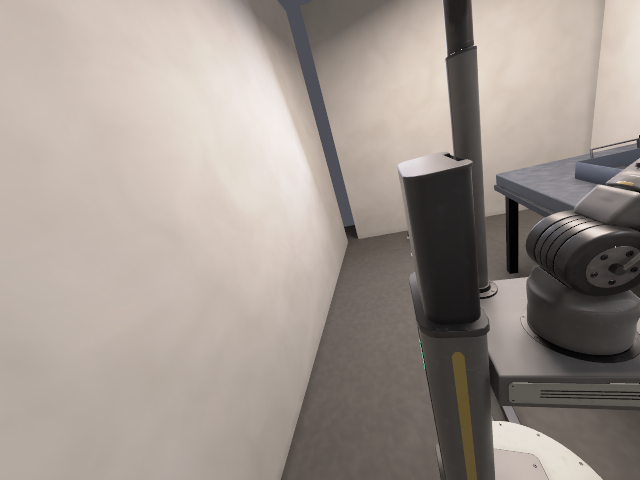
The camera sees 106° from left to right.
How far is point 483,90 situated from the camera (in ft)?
8.283

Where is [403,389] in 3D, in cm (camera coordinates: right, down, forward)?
(46.9, 84.0, 136.4)

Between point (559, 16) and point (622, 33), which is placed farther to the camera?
point (559, 16)

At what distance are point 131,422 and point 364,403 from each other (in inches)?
44.40

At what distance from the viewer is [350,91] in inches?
109.86

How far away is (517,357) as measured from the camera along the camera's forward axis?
1.480ft

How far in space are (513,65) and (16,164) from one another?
353.4cm

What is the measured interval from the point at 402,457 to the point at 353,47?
11.202 feet

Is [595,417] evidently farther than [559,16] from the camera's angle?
No

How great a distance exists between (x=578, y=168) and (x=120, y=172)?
6.559 ft

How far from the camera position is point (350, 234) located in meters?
3.775

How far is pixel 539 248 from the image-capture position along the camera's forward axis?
0.435 m

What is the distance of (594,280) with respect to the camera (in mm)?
374

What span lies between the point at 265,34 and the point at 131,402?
7.961 feet

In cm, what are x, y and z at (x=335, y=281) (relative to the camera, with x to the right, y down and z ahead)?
(16.4, 44.0, 257.0)

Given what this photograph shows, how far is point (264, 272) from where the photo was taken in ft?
4.328

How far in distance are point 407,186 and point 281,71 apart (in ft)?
7.531

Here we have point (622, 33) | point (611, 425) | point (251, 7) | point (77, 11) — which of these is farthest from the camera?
point (622, 33)

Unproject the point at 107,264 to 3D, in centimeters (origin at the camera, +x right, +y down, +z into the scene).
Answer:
(-55.2, 6.4, 63.1)

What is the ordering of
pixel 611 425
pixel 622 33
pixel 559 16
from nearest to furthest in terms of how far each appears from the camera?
pixel 611 425
pixel 622 33
pixel 559 16

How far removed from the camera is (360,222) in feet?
11.187

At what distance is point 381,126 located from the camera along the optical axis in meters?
2.866

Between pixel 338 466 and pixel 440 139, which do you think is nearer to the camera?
pixel 338 466
